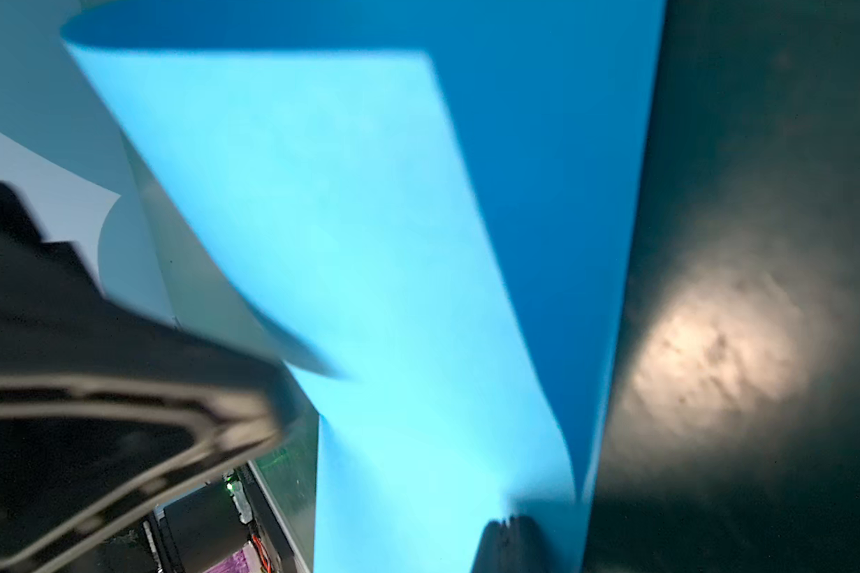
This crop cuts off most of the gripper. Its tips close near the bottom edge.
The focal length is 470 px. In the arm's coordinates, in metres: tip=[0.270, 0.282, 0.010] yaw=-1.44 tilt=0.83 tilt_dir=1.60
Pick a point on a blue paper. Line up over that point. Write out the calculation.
Blue paper: pixel (386, 136)
Where the gripper would land: (513, 532)
Error right in the image ≈ 0.000 m
Error up in the image ≈ 0.076 m
Image right, in the arm's axes = (cos(yaw), sin(yaw)) = (cos(-1.44), sin(-1.44)) = (0.130, -0.991)
Image up, in the arm's axes = (-sin(yaw), cos(yaw)) = (0.991, 0.130)
Move = error right × image right + error up × image up = 0.000 × (0.130, -0.991) + 0.076 × (0.991, 0.130) = (0.075, 0.010) m
New position = tip + move = (0.270, 0.282) + (0.075, 0.010) = (0.345, 0.292) m
Length of the move = √(0.075² + 0.010²) = 0.076 m
Lined up to begin with (within 0.02 m)? 0.076 ≥ 0.02, so no
